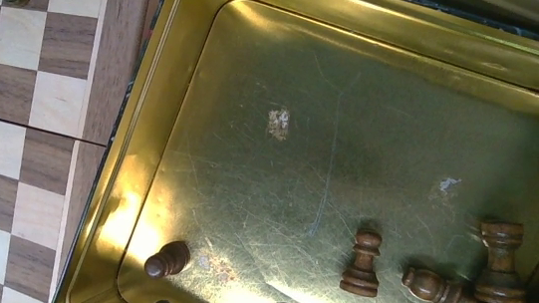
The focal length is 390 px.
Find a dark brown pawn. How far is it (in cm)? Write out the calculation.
Position in the image: (358, 281)
Edge pixels: (357, 294), (366, 231)
Span in pixels = sqrt((366 - 357)^2 + (294 - 231)^2) = 64 px
Real span ≈ 2.7 cm
Distance from the camera = focal length * real span / span in pixels = 390 * 2.7 / 64 = 16.5 cm
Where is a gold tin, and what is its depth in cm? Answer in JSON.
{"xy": [305, 108], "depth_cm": 17.8}
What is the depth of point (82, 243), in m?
0.166
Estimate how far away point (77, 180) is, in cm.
19.4
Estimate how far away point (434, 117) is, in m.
0.162
